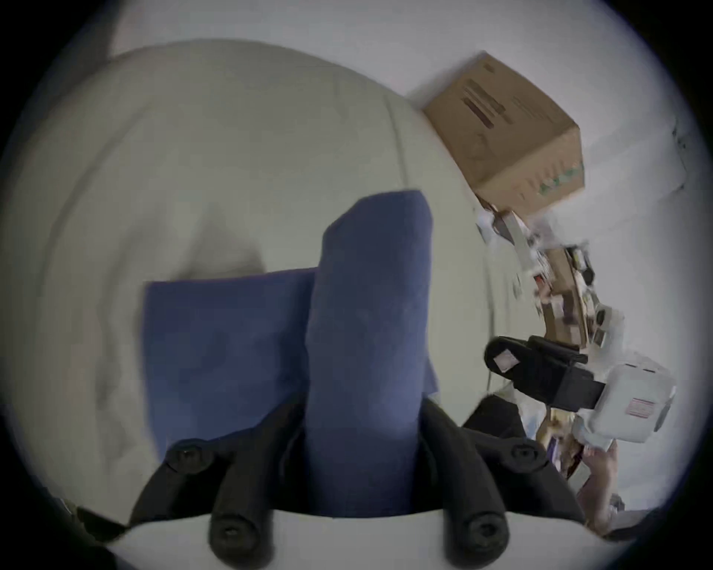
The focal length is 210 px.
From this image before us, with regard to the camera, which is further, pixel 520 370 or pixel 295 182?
pixel 295 182

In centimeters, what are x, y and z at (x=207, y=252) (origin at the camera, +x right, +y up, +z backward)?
(-13.0, 2.9, -15.2)

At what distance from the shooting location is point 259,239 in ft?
0.60

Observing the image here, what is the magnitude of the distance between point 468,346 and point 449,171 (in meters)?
0.53

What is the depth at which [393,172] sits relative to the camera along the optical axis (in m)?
0.35

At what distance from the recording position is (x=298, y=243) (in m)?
0.20

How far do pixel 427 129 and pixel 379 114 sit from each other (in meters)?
0.33

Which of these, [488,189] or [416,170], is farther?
[488,189]

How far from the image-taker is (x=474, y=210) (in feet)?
1.71

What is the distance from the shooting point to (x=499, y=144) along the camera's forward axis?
1.703 ft

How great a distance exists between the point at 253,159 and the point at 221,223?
0.10 m

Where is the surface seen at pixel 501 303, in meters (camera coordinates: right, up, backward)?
(0.356, -0.043, -0.443)

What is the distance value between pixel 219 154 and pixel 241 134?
0.05 meters

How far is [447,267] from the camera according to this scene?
0.34 m

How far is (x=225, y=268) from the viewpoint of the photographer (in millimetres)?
158

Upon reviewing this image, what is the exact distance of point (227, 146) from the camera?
18.7 centimetres

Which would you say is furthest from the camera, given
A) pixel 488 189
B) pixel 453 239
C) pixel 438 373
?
pixel 488 189

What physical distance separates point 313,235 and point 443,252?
0.777 ft

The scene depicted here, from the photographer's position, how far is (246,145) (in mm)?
201

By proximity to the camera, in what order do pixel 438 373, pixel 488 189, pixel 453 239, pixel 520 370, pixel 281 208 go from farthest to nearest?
pixel 488 189, pixel 453 239, pixel 438 373, pixel 281 208, pixel 520 370

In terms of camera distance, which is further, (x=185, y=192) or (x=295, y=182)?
(x=295, y=182)

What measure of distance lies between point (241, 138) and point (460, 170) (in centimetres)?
72.9

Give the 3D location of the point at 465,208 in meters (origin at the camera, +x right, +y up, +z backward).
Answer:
(0.295, 0.211, -0.500)
